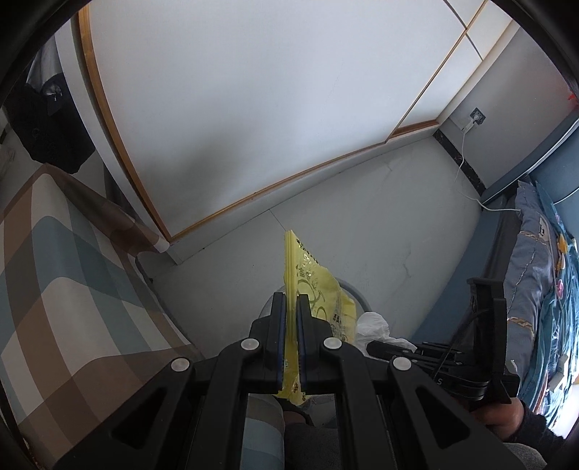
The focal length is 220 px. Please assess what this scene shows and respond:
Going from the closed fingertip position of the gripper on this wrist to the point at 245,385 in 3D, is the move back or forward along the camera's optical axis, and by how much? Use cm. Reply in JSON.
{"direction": "back", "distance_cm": 6.6}

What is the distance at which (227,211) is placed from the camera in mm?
490

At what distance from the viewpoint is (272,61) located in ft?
0.681

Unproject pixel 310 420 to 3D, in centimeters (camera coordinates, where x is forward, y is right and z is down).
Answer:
(40.4, 5.1, 40.8)

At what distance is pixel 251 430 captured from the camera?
17.5 cm

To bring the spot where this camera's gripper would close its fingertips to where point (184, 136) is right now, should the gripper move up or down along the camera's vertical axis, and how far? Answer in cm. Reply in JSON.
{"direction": "up", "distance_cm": 17.6}

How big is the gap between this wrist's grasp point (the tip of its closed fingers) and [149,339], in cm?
15.3

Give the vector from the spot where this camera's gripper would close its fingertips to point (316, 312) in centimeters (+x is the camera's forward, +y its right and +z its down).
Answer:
(1.6, 1.9, 1.1)

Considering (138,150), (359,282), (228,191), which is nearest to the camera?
(138,150)

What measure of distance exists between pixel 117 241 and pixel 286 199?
497 mm

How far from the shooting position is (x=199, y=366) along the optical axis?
7.0 centimetres

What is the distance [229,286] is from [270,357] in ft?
1.665

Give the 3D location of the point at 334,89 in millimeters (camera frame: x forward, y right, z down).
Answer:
(322, 82, -282)

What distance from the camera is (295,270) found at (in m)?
0.128

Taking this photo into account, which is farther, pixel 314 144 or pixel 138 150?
pixel 314 144

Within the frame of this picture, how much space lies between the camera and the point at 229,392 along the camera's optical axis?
0.175 feet

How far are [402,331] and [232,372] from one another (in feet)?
2.202

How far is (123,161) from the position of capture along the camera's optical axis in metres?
0.196

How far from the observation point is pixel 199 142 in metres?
0.268

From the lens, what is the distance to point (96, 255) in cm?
16.1

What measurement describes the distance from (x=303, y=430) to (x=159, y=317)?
0.280 m

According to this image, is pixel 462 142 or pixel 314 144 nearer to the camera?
pixel 314 144

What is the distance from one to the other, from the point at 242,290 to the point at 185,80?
48.5 centimetres

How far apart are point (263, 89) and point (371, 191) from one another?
61.9 centimetres

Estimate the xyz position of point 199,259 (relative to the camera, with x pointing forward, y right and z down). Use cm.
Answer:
(56.3, -23.7, 3.4)

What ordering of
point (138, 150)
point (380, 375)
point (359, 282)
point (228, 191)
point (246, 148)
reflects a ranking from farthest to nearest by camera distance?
point (359, 282), point (228, 191), point (246, 148), point (138, 150), point (380, 375)

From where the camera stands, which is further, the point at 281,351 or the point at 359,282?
the point at 359,282
